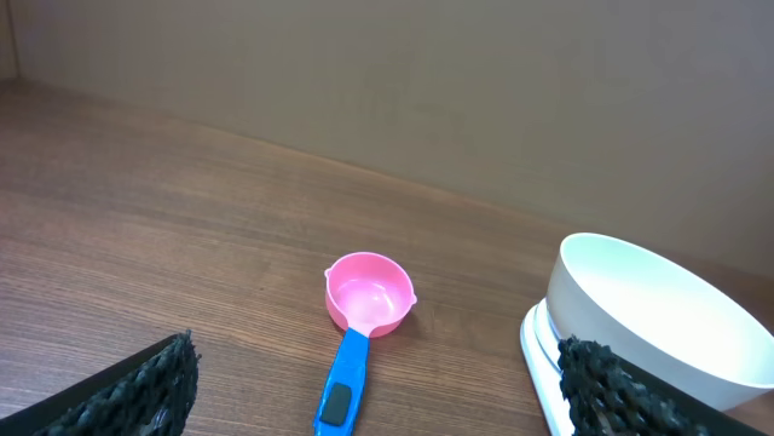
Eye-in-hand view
(1) Is rightward gripper motion going to take it away from the scale near [538, 332]?
Solution: No.
(2) Tell me: left or right, which way does the round plain white bowl near [633, 303] have to move in this photo to be in line with the gripper?
Solution: Left.
(3) Say the robot moves its gripper 5 inches forward in the direction it's pointing. Would the fingertips end up past where they'd be level with the round plain white bowl near [633, 303]?
Solution: No.
